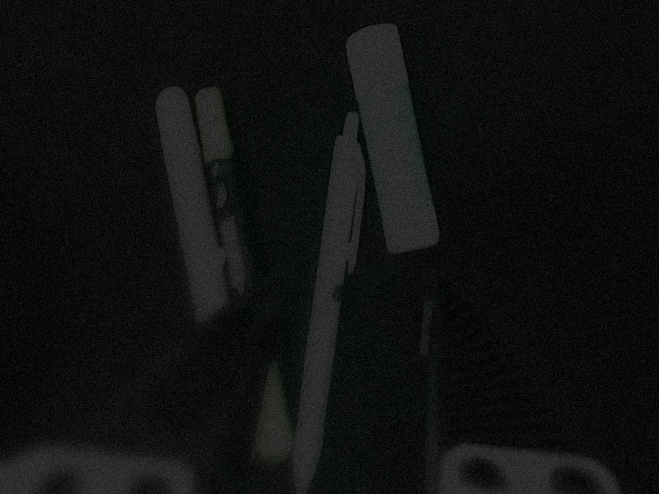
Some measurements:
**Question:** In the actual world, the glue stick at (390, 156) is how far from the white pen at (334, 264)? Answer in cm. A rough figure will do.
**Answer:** 5 cm

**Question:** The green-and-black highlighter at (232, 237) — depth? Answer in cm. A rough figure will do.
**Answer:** 21 cm

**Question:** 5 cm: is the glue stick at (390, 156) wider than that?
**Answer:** no

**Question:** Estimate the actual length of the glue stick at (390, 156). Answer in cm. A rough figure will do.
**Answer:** 9 cm

